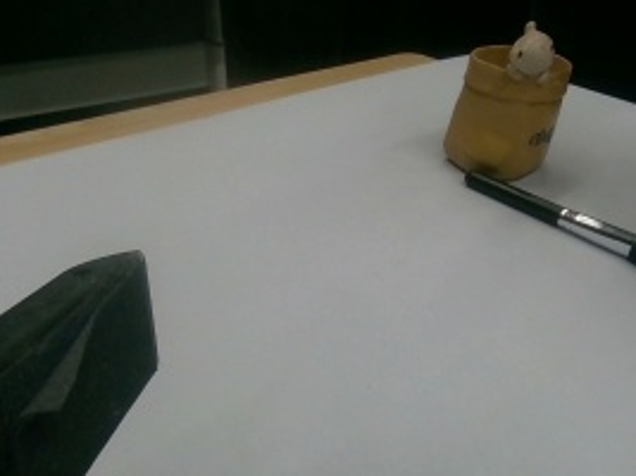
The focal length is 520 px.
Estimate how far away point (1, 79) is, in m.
1.40
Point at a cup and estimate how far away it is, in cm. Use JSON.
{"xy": [503, 120], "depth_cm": 35.0}
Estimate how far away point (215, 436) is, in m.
0.19
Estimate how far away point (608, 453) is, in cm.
19.9
